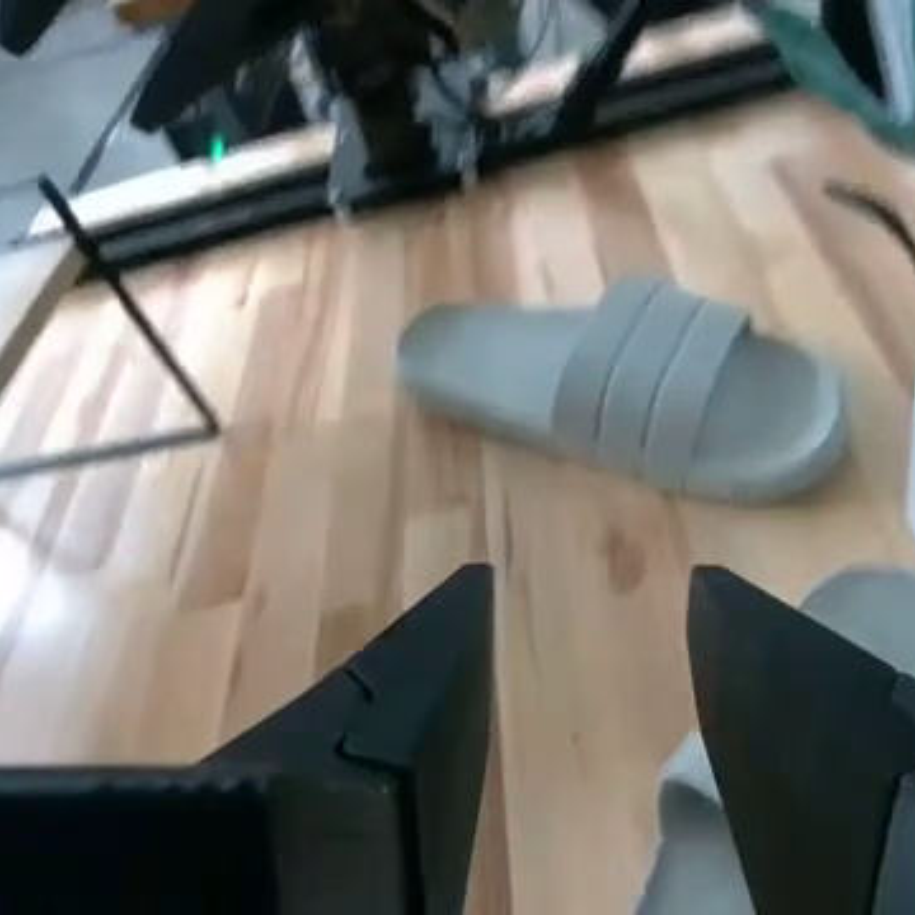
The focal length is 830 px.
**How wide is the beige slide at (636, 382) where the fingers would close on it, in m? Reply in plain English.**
0.099 metres wide.

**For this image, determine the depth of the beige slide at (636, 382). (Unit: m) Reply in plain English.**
The depth is 0.389 metres.

